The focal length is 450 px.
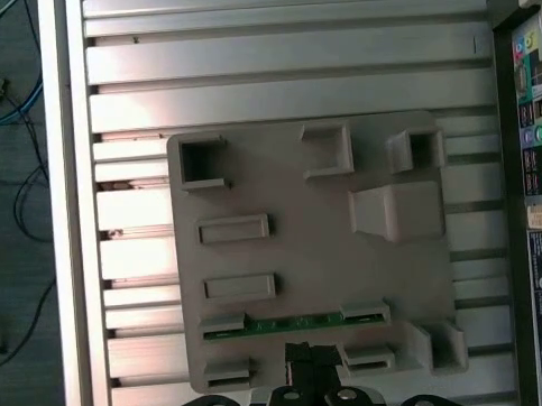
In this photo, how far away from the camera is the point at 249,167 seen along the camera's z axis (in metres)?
0.36

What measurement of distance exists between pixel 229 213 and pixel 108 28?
0.600 ft

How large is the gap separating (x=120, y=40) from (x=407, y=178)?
26.2 centimetres

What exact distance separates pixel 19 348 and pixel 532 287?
127.1 centimetres

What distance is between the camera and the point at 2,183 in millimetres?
1203

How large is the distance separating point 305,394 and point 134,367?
288 millimetres

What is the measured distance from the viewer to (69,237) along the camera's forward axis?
1.189 ft

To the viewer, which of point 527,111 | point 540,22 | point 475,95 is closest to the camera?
point 540,22

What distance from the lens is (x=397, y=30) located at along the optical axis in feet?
1.19

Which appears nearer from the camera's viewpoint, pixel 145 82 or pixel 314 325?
pixel 314 325

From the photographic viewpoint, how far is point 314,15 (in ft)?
1.19

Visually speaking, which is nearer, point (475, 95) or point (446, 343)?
point (446, 343)

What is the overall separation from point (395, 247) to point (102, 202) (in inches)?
9.42

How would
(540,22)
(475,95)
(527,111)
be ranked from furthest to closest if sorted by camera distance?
(475,95), (527,111), (540,22)

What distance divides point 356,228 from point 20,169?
1137 millimetres

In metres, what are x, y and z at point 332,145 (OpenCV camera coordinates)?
(0.049, -0.046, 0.352)

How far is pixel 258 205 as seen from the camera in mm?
355

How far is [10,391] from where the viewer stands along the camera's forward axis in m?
1.21

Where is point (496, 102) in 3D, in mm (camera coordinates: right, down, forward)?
(187, -83, 360)

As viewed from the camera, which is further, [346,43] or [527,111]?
[346,43]

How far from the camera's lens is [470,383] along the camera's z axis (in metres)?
0.36

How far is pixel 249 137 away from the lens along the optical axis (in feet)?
1.17

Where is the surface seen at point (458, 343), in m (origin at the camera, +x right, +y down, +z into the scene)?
(0.137, 0.103, 0.321)
